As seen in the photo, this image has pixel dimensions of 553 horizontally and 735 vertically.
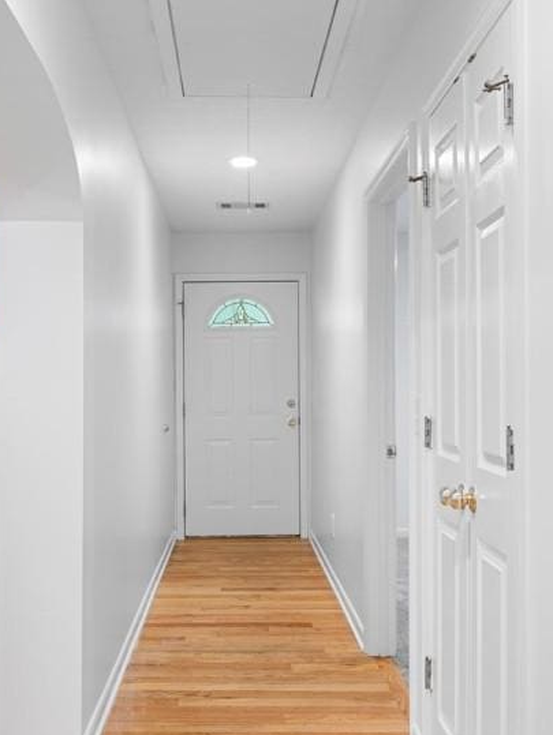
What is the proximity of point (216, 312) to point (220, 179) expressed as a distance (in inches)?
70.7

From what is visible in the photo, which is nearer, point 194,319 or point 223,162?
point 223,162

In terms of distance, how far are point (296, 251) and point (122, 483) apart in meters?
3.55

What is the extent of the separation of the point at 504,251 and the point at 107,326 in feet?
5.65

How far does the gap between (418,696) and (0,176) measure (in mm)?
2104

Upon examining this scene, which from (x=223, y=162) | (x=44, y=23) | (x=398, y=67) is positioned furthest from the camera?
(x=223, y=162)

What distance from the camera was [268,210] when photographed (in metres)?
5.80

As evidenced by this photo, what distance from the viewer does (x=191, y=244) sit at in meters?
6.54

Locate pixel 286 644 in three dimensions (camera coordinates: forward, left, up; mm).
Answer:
(3812, -46, -1328)

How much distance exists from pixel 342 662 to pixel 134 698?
96 cm

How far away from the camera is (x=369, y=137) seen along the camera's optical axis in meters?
3.71

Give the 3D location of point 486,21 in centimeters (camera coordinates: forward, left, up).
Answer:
(196, -49, 81)

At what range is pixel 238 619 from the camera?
4227 mm

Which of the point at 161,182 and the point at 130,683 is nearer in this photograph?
the point at 130,683

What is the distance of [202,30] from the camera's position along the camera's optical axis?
2.92 meters

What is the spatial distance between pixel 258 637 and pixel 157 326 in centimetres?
218

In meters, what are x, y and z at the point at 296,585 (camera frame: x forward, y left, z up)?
(4.95, -0.13, -1.35)

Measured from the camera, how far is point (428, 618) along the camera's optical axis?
8.12ft

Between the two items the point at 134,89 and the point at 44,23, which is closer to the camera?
the point at 44,23

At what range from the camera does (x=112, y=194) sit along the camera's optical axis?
3287mm

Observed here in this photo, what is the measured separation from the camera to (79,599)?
8.35ft

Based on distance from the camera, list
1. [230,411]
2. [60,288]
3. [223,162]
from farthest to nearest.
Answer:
[230,411] > [223,162] > [60,288]

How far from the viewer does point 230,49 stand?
10.1ft
